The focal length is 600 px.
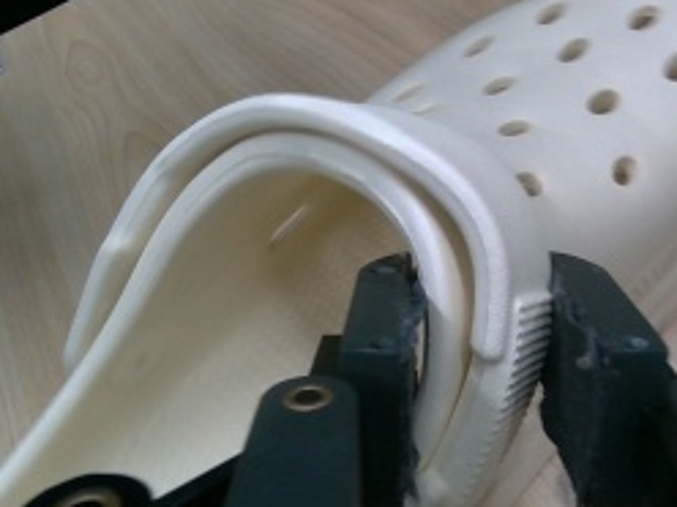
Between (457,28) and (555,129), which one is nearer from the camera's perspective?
(555,129)

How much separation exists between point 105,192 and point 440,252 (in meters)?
0.212

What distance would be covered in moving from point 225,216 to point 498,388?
7.8 cm

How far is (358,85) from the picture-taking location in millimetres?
260

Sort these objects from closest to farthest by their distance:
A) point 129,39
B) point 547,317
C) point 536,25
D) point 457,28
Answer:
point 547,317
point 536,25
point 457,28
point 129,39

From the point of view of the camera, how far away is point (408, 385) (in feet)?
0.250

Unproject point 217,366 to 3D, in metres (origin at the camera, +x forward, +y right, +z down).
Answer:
(0.178, -0.034, 0.033)

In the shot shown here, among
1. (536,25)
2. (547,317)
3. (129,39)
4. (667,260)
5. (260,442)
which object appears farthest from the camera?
(129,39)

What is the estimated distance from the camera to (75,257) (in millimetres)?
251

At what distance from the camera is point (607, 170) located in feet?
0.369

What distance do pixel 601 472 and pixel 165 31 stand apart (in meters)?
0.319

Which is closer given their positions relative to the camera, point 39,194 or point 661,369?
point 661,369

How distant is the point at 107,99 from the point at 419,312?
0.870ft

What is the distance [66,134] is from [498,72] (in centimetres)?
22.5

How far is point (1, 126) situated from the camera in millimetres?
320

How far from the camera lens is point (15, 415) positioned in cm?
21.6

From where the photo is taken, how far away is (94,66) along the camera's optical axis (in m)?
0.328

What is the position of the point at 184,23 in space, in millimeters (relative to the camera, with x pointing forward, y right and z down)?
(328, -78, -120)

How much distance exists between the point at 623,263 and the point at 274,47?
22.2 cm

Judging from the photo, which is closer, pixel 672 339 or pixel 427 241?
pixel 427 241

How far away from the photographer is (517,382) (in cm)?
8.5

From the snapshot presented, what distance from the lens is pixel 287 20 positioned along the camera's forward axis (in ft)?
0.996

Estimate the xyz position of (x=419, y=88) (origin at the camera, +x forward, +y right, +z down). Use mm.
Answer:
(157, 22, -44)
